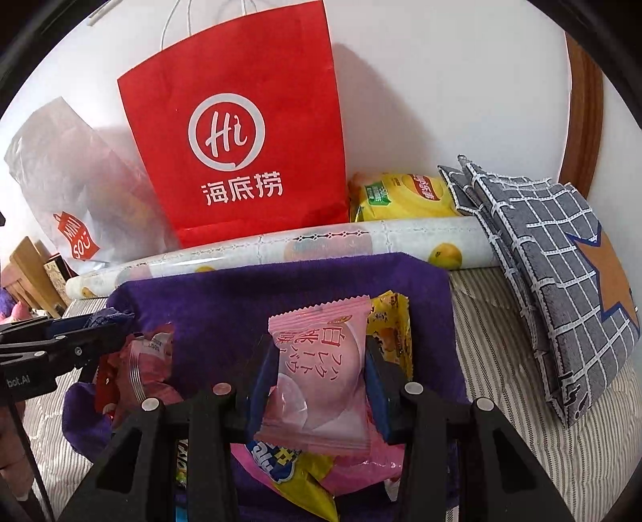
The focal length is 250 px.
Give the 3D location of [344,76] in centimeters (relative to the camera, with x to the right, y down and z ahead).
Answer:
(3.7, -26.4, 24.1)

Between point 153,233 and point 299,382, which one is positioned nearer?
point 299,382

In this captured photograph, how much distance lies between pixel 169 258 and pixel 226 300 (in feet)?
0.293

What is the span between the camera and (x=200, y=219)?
0.905ft

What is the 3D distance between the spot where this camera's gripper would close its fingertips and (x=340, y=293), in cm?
10.6

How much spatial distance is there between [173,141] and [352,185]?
0.756ft

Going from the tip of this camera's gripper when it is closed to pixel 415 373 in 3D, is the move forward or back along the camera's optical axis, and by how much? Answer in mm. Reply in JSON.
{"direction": "forward", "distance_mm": 23}

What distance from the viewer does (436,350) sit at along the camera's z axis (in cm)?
15.0

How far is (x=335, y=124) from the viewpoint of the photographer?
19.2 centimetres

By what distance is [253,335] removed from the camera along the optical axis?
21.3cm

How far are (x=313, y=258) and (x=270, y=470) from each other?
0.177m

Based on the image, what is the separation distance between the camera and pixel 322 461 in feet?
0.294

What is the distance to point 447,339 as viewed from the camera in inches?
6.14

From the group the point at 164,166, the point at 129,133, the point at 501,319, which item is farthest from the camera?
the point at 129,133

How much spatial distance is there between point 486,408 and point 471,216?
0.799 feet

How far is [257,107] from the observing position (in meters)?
0.182

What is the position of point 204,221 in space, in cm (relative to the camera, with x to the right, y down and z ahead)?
(-13.8, -7.1, 27.8)

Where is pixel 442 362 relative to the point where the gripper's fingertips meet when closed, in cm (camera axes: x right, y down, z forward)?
(8.2, 1.8, 1.2)

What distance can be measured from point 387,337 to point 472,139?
34.3cm

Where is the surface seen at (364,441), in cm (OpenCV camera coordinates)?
(2.1, 7.0, 9.0)

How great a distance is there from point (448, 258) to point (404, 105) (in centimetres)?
22.0

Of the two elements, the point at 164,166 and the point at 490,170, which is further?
the point at 490,170

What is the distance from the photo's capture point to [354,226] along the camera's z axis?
9.45 inches

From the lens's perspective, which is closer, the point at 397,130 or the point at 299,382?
the point at 299,382

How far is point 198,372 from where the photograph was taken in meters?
0.190

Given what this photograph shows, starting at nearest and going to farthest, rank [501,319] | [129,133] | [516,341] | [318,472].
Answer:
[318,472]
[516,341]
[501,319]
[129,133]

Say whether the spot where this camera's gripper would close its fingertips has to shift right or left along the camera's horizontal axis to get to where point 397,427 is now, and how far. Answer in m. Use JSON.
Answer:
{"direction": "right", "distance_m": 0.024}
